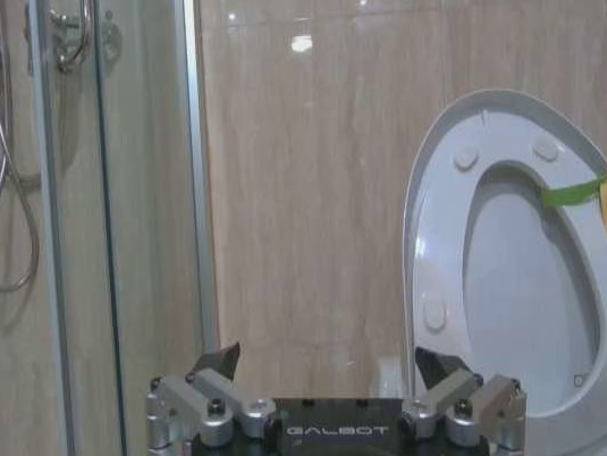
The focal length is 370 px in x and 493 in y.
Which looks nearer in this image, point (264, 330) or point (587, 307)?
point (587, 307)

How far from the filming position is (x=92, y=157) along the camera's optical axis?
0.462 meters

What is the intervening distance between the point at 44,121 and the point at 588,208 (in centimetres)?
76.4

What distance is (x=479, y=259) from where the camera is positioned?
0.630 metres

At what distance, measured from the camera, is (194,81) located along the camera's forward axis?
3.045 ft

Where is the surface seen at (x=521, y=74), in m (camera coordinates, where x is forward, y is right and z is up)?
(0.886, 0.533, 0.282)

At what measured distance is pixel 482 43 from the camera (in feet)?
2.929

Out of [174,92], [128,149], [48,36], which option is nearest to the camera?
[48,36]

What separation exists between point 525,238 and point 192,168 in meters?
0.736

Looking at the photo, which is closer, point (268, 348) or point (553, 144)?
point (553, 144)

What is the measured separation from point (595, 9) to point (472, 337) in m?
0.717

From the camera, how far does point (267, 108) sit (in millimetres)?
942

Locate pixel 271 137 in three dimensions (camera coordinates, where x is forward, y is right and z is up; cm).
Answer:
(93.9, -8.0, 17.1)

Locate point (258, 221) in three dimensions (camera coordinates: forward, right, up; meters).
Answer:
(0.937, -0.114, 0.012)

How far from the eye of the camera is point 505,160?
0.620 m

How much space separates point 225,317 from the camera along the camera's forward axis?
937mm

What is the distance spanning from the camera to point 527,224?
62.9 centimetres

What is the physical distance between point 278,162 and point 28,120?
65.0 cm

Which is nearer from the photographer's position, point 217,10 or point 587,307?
point 587,307

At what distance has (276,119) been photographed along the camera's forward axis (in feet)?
3.081

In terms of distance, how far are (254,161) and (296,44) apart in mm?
244

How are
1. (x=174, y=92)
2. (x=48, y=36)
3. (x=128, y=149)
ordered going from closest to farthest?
(x=48, y=36) < (x=128, y=149) < (x=174, y=92)

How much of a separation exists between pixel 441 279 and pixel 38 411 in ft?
3.437
